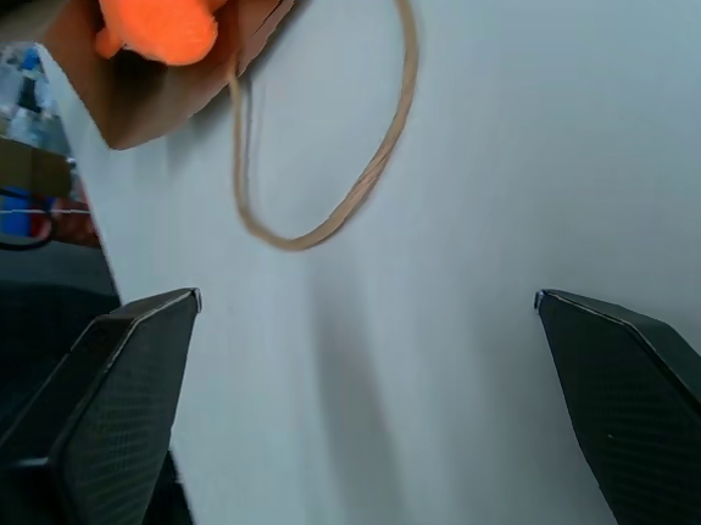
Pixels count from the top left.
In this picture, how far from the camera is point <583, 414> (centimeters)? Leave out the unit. 8.4
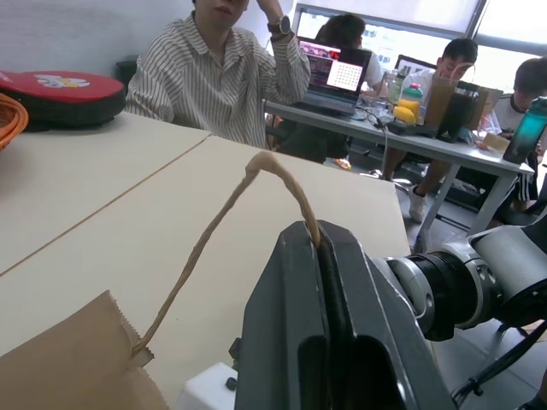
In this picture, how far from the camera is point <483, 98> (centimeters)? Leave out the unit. 120.8
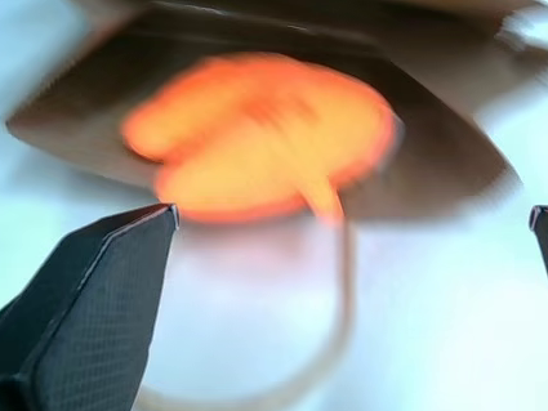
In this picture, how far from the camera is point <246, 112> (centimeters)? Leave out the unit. 20.2
